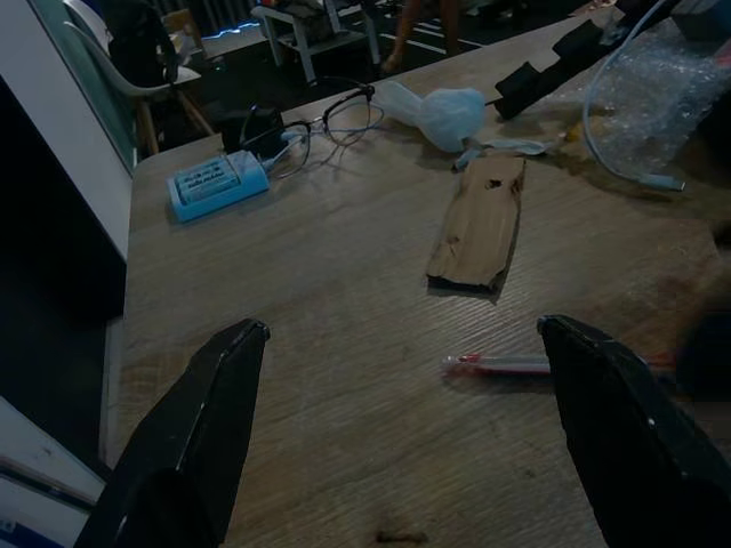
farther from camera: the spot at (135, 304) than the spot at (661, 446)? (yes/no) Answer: Yes.
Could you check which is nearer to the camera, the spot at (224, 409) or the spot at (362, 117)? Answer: spot at (224, 409)
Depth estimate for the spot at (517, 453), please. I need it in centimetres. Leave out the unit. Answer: 19.1
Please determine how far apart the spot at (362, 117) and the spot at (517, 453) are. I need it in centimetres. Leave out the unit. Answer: 38.2
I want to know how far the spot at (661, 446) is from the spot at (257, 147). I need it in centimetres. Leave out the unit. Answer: 42.5
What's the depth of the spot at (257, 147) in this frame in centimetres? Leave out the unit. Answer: 44.1
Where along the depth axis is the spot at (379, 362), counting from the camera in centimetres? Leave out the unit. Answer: 24.1
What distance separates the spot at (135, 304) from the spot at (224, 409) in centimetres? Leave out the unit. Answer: 28.6
